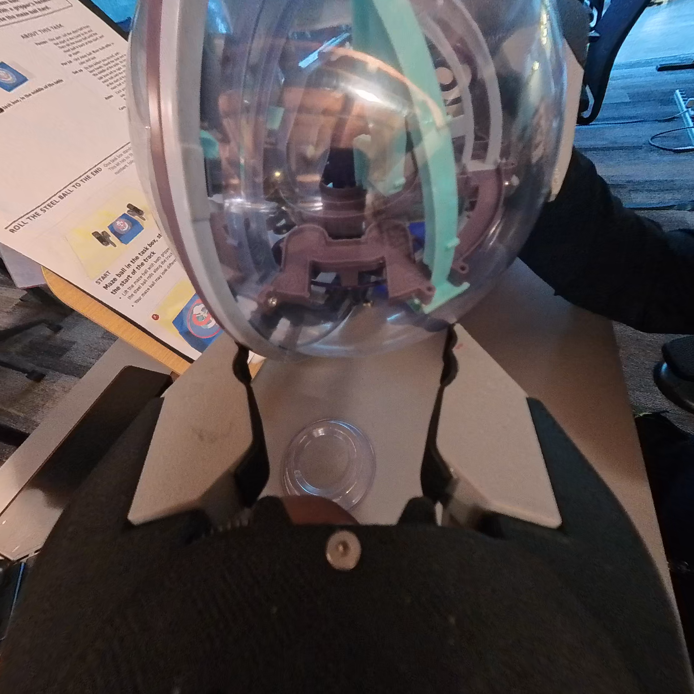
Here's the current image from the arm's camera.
please estimate depth for the point at (691, 289) -> Roughly 30.8 centimeters from the viewpoint.
What depth would a depth sensor at the camera report for the point at (485, 205)? -> The point at (485, 205) sits about 8.7 centimeters away.
Tell me how far into the scene the point at (38, 232) sits, measured from the camera. -> I'd estimate 25.6 centimeters.
camera to the point at (234, 47) distance pls -> I'd estimate 6.4 centimeters.
Can you tell how far the point at (689, 95) is from the camera? -> Depth: 222.6 centimeters.
